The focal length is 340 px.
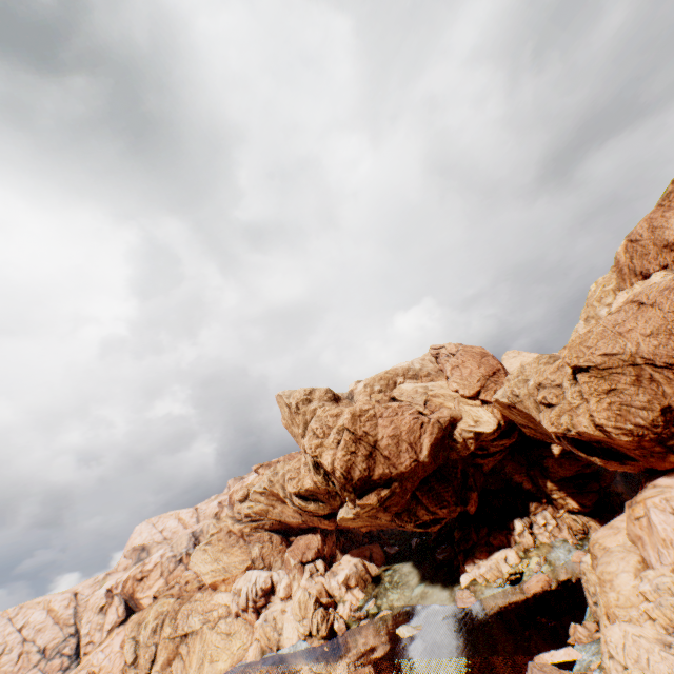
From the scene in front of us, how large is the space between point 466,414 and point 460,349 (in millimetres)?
15641

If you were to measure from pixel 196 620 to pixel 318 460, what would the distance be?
188 feet

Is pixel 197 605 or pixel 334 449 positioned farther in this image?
pixel 197 605

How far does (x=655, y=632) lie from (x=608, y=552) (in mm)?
7480

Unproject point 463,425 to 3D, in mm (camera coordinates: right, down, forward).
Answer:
(21699, 15217, 57625)

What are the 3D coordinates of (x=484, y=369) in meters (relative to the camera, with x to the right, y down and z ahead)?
(28.06, 6.09, 63.91)

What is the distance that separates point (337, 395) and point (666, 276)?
169 feet

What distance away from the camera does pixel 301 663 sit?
5525 centimetres

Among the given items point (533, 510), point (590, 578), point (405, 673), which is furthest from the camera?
point (533, 510)

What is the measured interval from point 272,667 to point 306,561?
61.2 feet

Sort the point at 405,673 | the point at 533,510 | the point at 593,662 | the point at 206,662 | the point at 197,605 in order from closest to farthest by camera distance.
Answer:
the point at 593,662, the point at 405,673, the point at 533,510, the point at 206,662, the point at 197,605

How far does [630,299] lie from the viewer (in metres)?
34.6

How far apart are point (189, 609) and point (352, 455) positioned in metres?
64.3

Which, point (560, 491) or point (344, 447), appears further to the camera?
point (560, 491)

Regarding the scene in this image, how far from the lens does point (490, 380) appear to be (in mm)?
62625

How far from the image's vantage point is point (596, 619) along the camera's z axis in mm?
32062

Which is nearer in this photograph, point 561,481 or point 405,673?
point 405,673

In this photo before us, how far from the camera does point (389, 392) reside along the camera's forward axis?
68.1 m

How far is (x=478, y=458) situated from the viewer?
6053cm

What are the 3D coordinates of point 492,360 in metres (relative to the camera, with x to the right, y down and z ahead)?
(30.19, 4.61, 65.50)

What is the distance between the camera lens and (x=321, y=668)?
5084cm

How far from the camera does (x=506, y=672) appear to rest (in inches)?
1320

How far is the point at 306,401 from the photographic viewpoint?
214 ft
